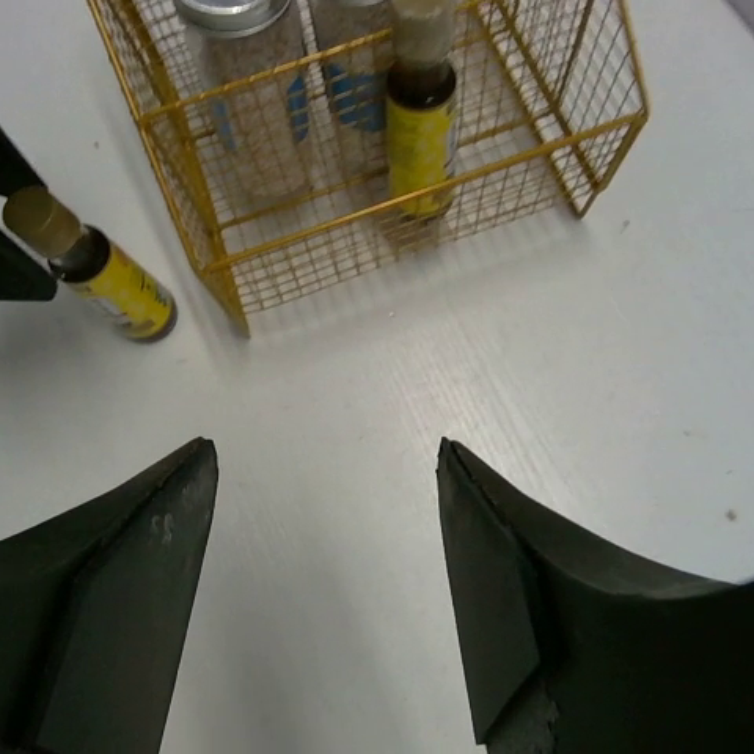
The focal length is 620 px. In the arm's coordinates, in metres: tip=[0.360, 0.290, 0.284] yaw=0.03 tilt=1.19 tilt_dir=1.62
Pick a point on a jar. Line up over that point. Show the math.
Jar: pixel (237, 38)
Where the gripper would land: (365, 532)
Gap right in the image ≈ -0.054 m
Gap up in the image ≈ 0.216 m
Image right, in the arm's axes = (cos(yaw), sin(yaw)) = (cos(0.03), sin(0.03)) = (1.000, 0.030)
Image up, in the arm's axes = (-sin(yaw), cos(yaw)) = (-0.030, 1.000)
Move = gap right * image right + gap up * image up = -0.054 * (1.000, 0.030) + 0.216 * (-0.030, 1.000) = (-0.060, 0.214) m
Target = tip + move = (0.360, 0.290) + (-0.060, 0.214) = (0.300, 0.504) m
Distance to move = sqrt((-0.060)^2 + 0.214^2) = 0.222 m
Lined up to begin with (within 0.02 m)? 0.222 >= 0.02, so no
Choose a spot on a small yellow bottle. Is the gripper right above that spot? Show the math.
Small yellow bottle: pixel (88, 263)
Where the gripper would land: (365, 532)
Gap right in the image ≈ -0.149 m
Gap up in the image ≈ 0.137 m
Image right, in the arm's axes = (cos(yaw), sin(yaw)) = (cos(0.03), sin(0.03)) = (1.000, 0.030)
Image up, in the arm's axes = (-sin(yaw), cos(yaw)) = (-0.030, 1.000)
Move = gap right * image right + gap up * image up = -0.149 * (1.000, 0.030) + 0.137 * (-0.030, 1.000) = (-0.153, 0.133) m
Target = tip + move = (0.360, 0.290) + (-0.153, 0.133) = (0.207, 0.423) m
Distance to move = sqrt((-0.153)^2 + 0.133^2) = 0.203 m
Lined up (within 0.02 m)? 0.203 >= 0.02, so no
